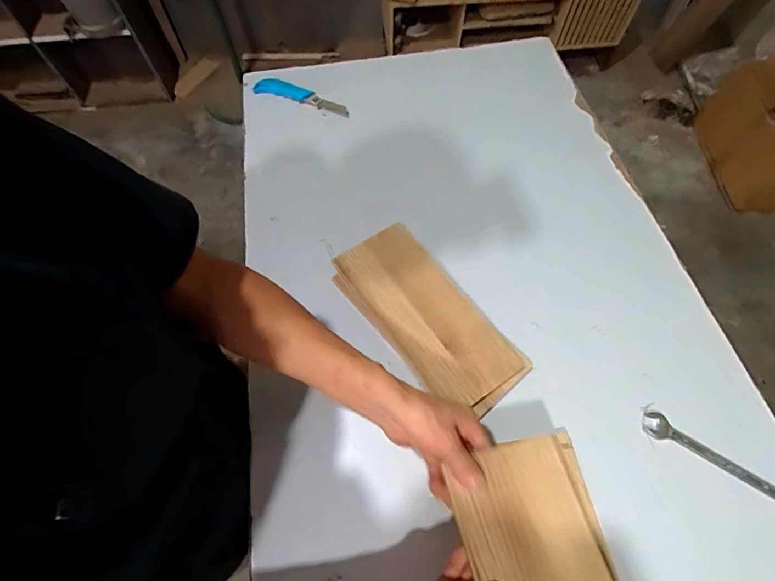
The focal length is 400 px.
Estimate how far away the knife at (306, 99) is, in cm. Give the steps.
Opposite edges: (253, 85), (347, 110)
Actual size across the line of sight ≈ 20.6 cm
Size in pixels = √((347 − 253)² + (110 − 85)²) = 97 px
Depth = focal length × actual size / size in pixels = 400 × 20.6 / 97 = 84.9 cm
